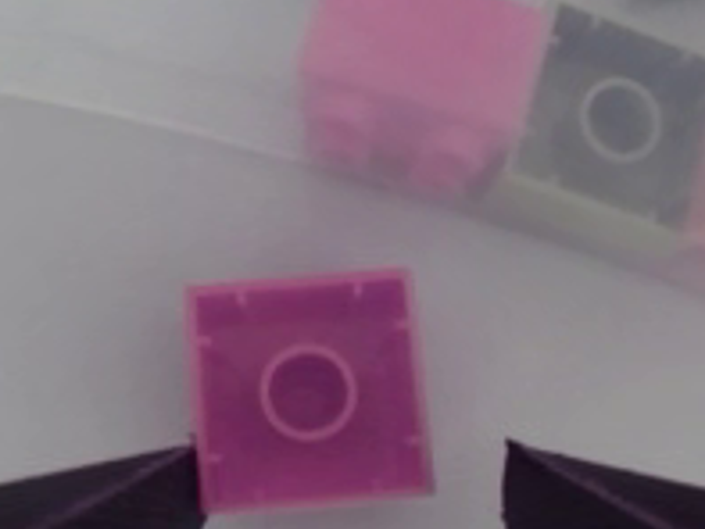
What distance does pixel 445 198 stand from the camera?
0.137m

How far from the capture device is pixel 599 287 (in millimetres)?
135

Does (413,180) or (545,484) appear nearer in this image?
(545,484)

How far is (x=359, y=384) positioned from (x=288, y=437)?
12 millimetres

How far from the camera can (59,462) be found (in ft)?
0.409

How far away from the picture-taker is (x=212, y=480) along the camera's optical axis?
10.5cm

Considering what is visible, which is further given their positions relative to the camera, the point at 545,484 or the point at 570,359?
the point at 570,359

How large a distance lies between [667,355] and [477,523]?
0.143 feet

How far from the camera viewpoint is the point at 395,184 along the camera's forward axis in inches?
5.38

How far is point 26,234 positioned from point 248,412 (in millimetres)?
55

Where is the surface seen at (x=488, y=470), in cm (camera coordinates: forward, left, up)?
(12.8, -2.2, -3.3)

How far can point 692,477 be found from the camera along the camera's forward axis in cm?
12.8

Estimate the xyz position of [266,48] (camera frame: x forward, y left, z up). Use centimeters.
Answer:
(14.2, 1.5, 3.9)

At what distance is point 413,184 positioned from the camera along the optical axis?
136 millimetres

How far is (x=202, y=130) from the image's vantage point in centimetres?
13.8

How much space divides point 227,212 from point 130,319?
0.079 feet

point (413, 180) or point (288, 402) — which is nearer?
point (288, 402)

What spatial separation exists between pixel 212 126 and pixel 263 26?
0.84 inches

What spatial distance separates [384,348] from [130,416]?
1.80 inches

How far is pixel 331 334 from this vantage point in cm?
11.0

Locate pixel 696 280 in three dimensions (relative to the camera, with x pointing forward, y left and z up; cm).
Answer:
(13.5, -6.0, -0.3)
